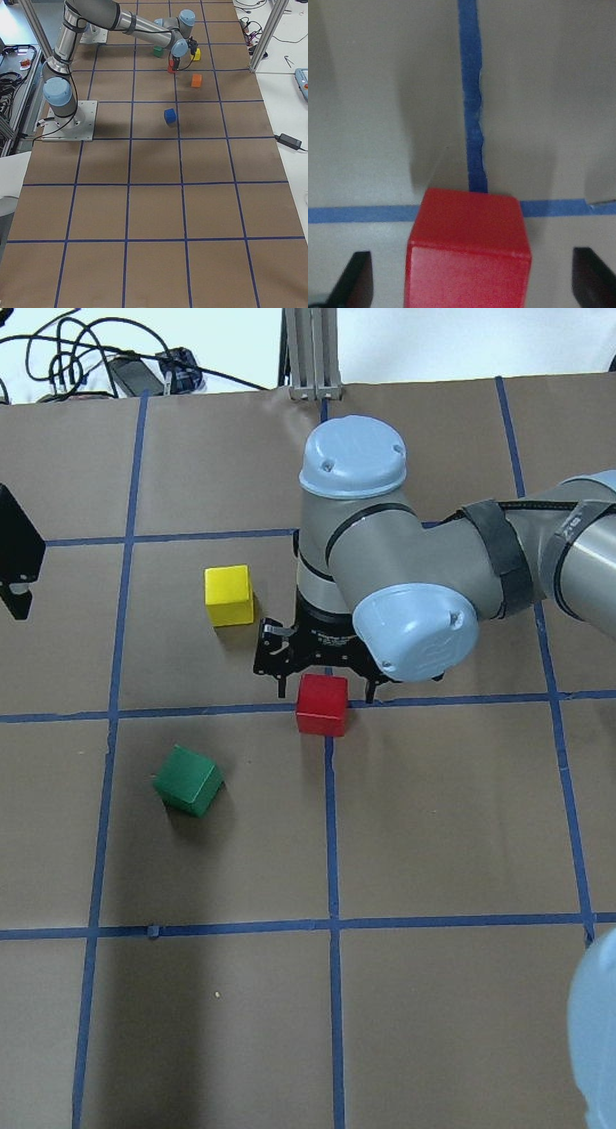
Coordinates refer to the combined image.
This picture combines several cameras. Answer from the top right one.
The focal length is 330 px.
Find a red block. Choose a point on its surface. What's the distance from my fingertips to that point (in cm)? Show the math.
Where the fingertips would meet: at (470, 257), depth ≈ 16.0 cm
Red block: at (470, 251), depth ≈ 12.9 cm
Ahead = object depth - fingertip depth = 12.9 - 16.0 = -3.1 cm
Right of the fingertips ≈ -0.2 cm
Down from the fingertips ≈ -1.3 cm
Distance = √(ahead² + right² + down²) = √((-3.1)² + (-0.2)² + (-1.3)²) = 3.4 cm
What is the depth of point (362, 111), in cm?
16.7
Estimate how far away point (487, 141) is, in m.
0.166
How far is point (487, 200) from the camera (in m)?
0.166
